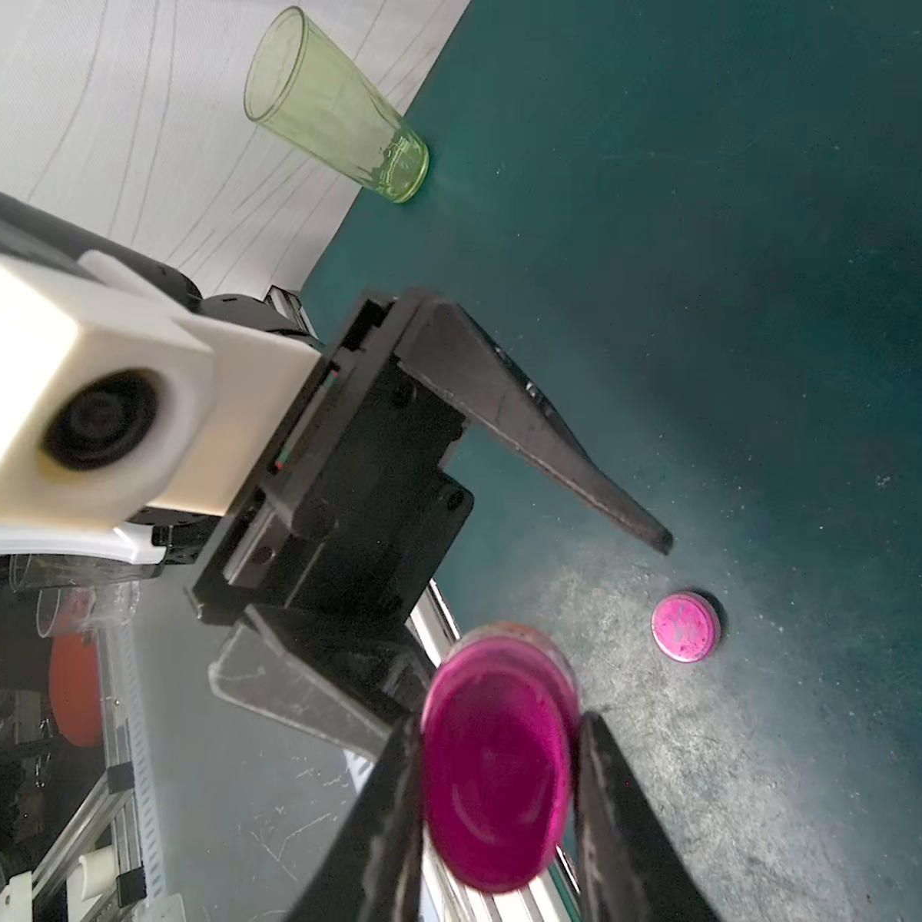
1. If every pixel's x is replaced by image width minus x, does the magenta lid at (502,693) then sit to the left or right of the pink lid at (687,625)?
Right
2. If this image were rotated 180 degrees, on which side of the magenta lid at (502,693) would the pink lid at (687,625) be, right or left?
Left
